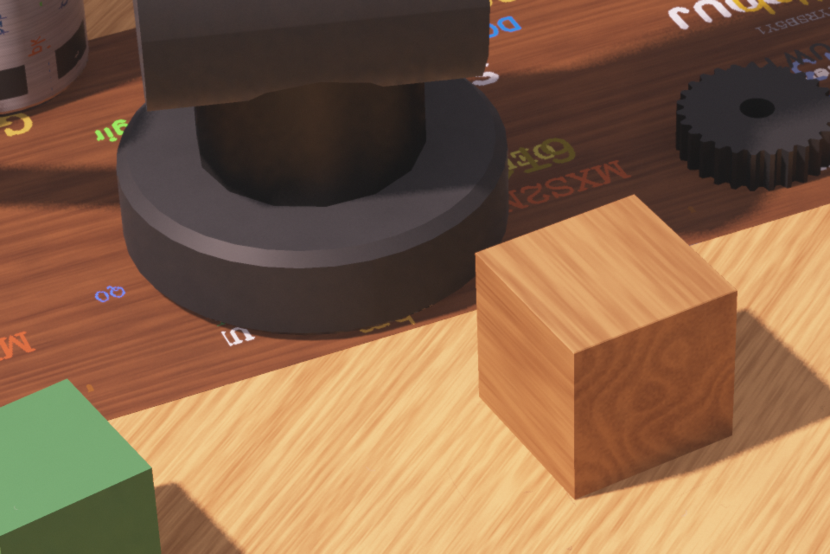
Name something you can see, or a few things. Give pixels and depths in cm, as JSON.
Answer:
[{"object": "gear", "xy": [754, 126], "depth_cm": 114.2}]

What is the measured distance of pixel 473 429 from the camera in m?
1.042

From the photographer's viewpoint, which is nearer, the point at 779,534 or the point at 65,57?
the point at 779,534

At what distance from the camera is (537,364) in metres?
1.004

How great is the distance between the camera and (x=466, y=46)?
104.0 cm

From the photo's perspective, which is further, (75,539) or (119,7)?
(119,7)

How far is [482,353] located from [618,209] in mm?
63

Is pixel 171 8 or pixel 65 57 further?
pixel 65 57

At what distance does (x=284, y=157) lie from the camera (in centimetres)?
106.9

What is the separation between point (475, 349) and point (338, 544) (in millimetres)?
103

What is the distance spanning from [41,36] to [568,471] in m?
0.285

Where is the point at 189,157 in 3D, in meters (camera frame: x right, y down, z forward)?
(-0.076, -0.041, 1.105)

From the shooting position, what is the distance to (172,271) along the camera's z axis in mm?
1084

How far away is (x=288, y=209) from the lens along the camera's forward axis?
108.0 centimetres

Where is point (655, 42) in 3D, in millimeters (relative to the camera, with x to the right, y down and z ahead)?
(90, -87, 1214)

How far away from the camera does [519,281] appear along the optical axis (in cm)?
100.6

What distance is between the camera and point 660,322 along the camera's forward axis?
98.9cm

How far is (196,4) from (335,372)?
0.134 metres
